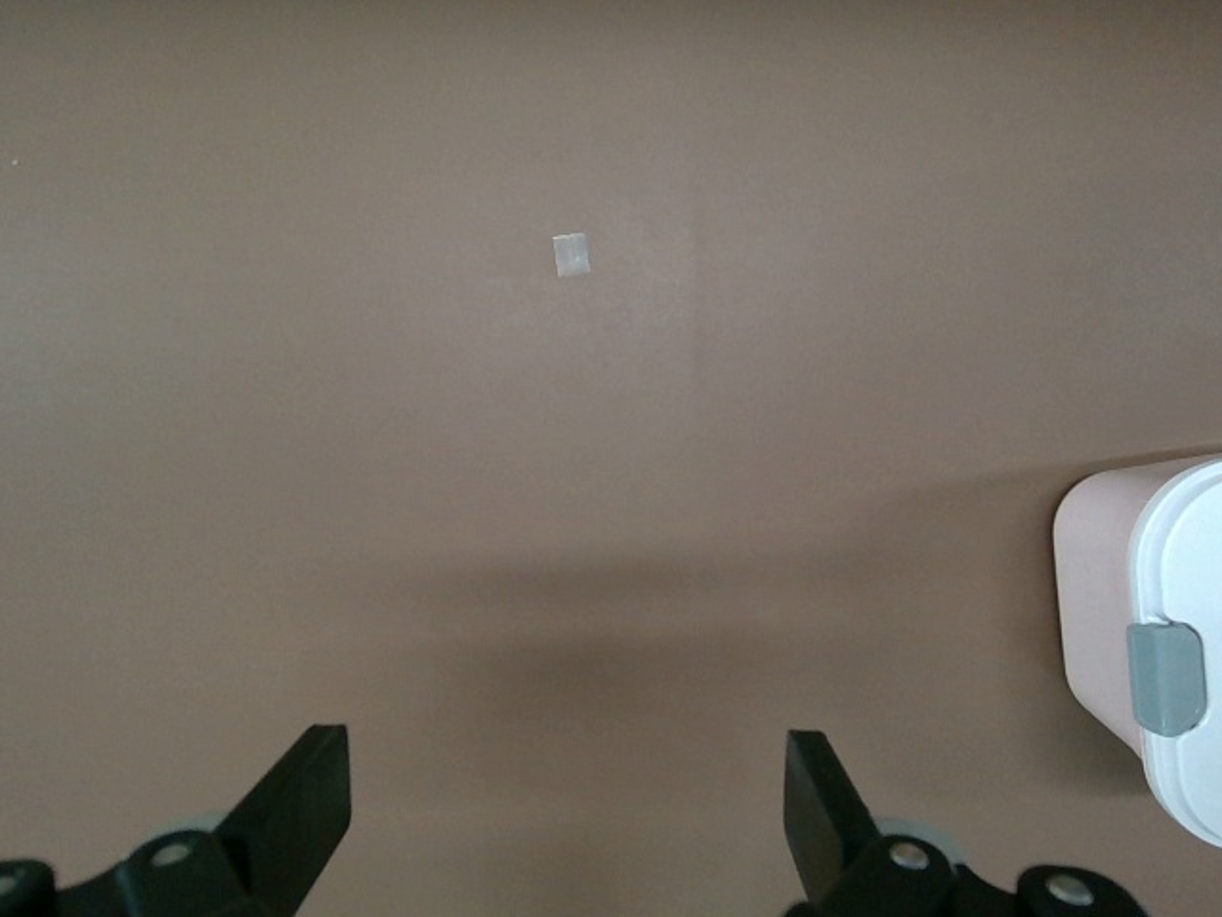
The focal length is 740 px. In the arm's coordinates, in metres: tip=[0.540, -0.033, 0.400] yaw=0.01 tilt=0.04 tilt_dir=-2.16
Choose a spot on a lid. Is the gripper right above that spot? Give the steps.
Lid: pixel (1177, 539)
Where the gripper would land: (615, 486)
Error right in the image ≈ 0.320 m
Error up in the image ≈ -0.015 m
Image right, in the arm's axes = (cos(yaw), sin(yaw)) = (cos(0.01), sin(0.01)) = (1.000, 0.010)
Image up, in the arm's axes = (-sin(yaw), cos(yaw)) = (-0.010, 1.000)
Move = error right * image right + error up * image up = 0.320 * (1.000, 0.010) + (-0.015) * (-0.010, 1.000) = (0.320, -0.012) m
Target = tip + move = (0.540, -0.033) + (0.320, -0.012) = (0.860, -0.045) m
Distance to move = sqrt(0.320^2 + (-0.012)^2) = 0.320 m
Lined up (within 0.02 m)? 0.320 >= 0.02, so no
